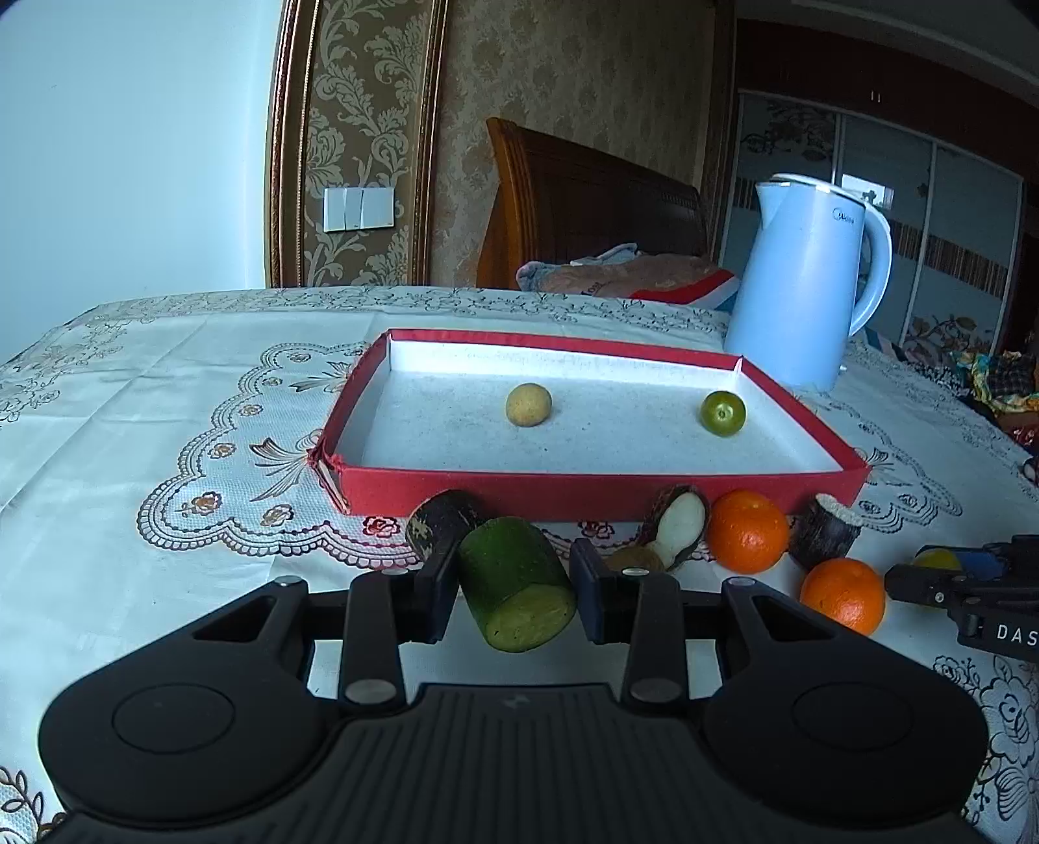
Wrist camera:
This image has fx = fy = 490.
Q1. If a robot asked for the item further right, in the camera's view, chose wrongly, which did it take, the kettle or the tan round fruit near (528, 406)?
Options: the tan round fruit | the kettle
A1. the tan round fruit

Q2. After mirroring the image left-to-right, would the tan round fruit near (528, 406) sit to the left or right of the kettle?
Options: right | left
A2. right

